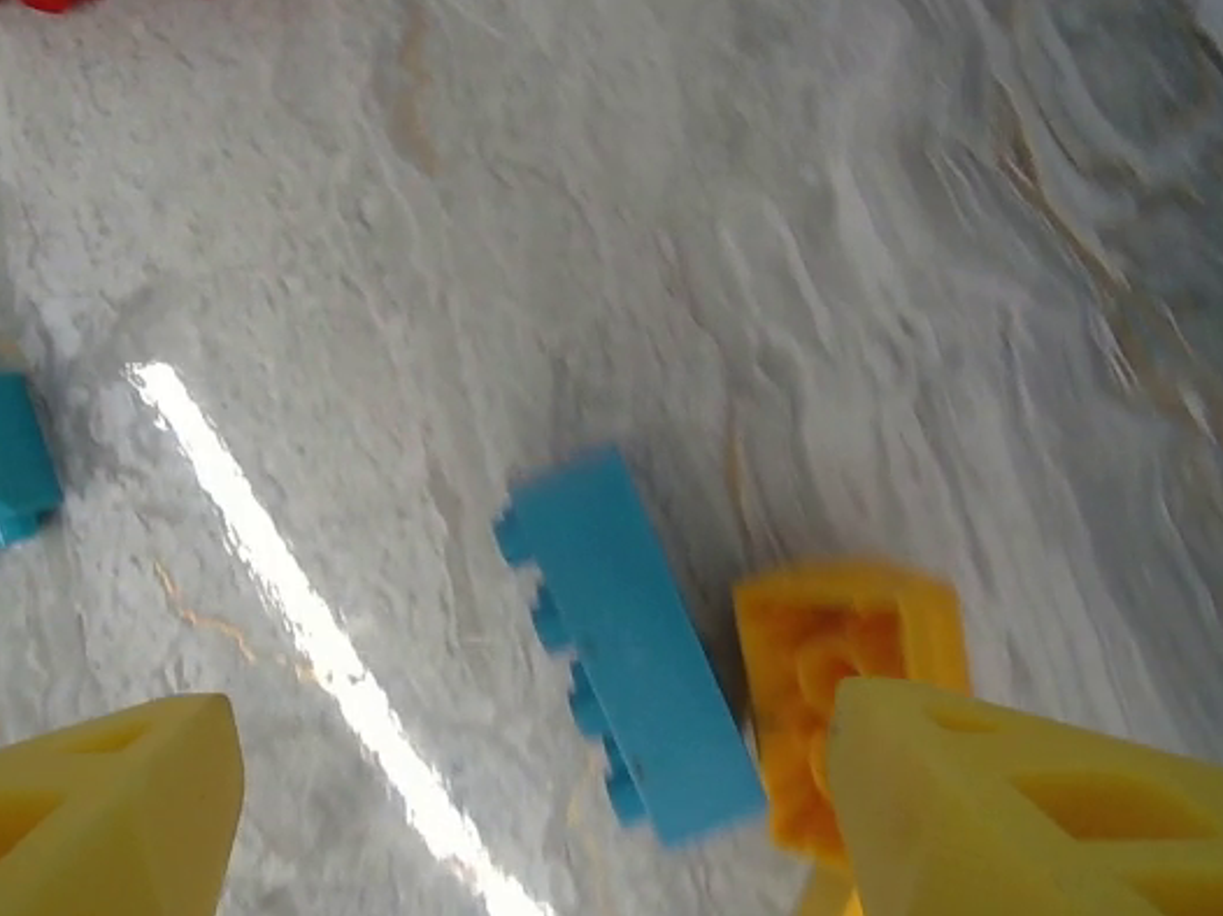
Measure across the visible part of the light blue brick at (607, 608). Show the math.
Actual size ≈ 6.4 cm
Endpoints: (548, 473), (707, 835)
Size in the image = √((707 - 548)² + (835 - 473)²) = 395 px
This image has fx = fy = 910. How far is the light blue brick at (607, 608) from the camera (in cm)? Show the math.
Distance = focal length · actual size / size in the image = 910 · 6.4 / 395 = 14.7 cm
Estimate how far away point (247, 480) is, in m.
0.183
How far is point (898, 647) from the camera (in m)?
0.142
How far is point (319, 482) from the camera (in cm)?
18.1
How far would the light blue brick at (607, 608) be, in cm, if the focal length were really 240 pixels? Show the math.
Distance = focal length · actual size / size in the image = 240 · 6.4 / 395 = 3.9 cm
